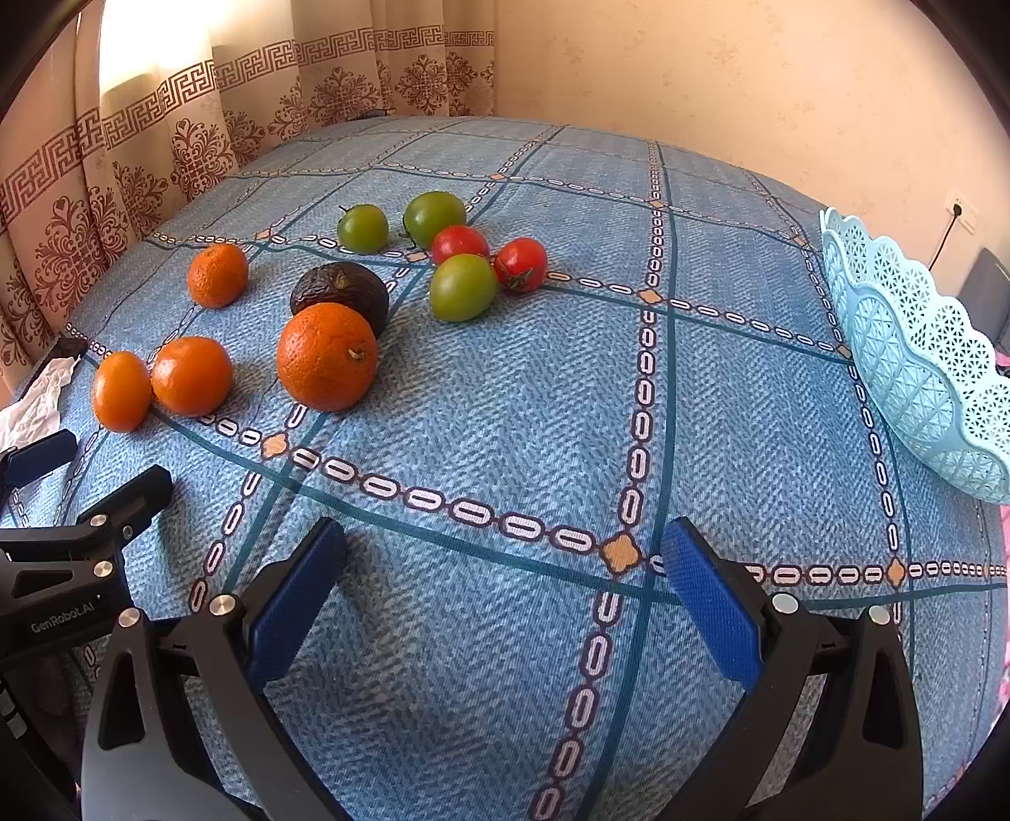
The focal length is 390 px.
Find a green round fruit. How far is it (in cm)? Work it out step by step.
Location: (464, 283)
Edges: (430, 287), (497, 287)
Size in the image = 497 − 430 = 67 px
True size ≈ 2.8 cm
Depth = focal length × true size ÷ size in the image = 390 × 2.8 ÷ 67 = 16.3 cm
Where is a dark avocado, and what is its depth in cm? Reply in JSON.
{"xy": [348, 283], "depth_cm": 13.4}
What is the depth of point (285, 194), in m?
0.266
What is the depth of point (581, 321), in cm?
16.6
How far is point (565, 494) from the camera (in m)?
0.118
